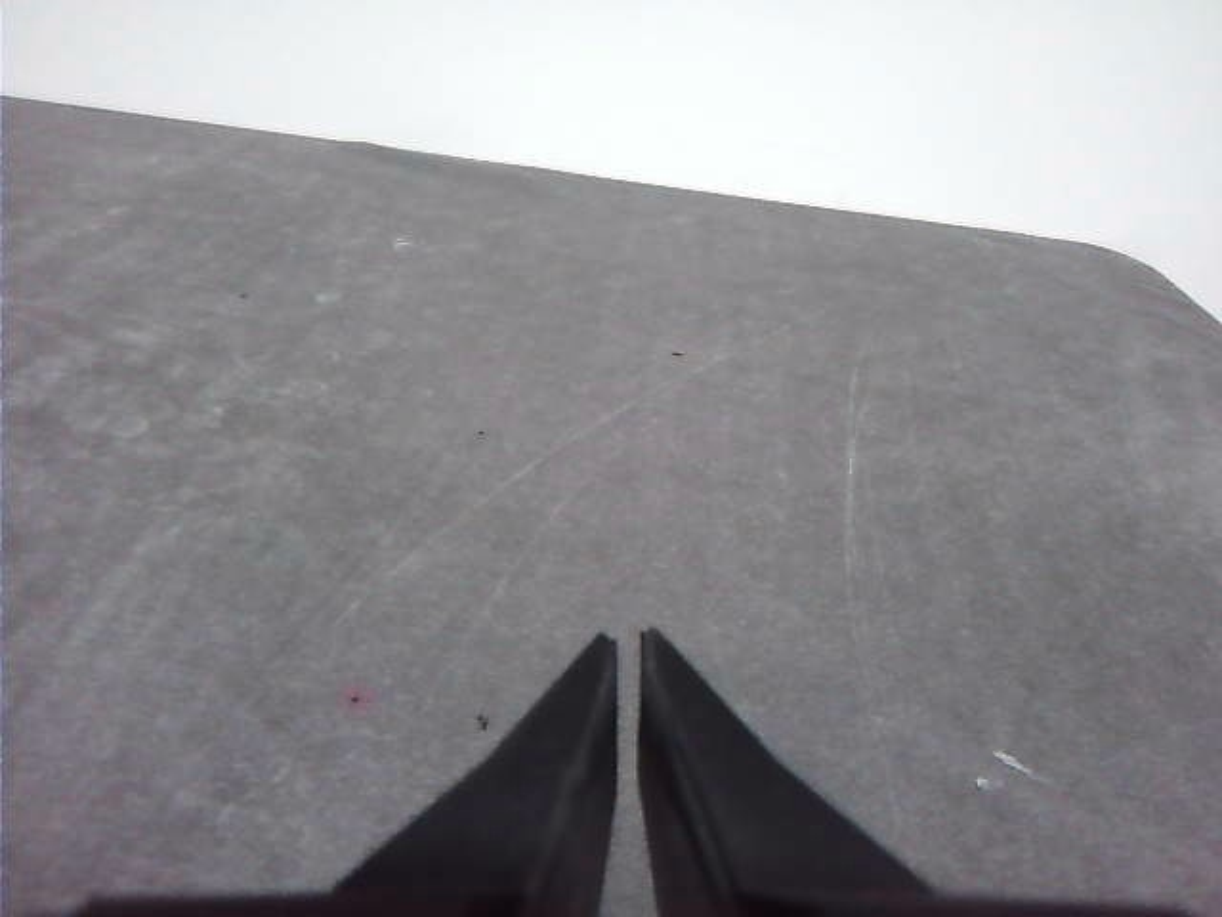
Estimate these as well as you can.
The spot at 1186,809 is 0.0 in above the table.
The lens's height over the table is 8.1 in.
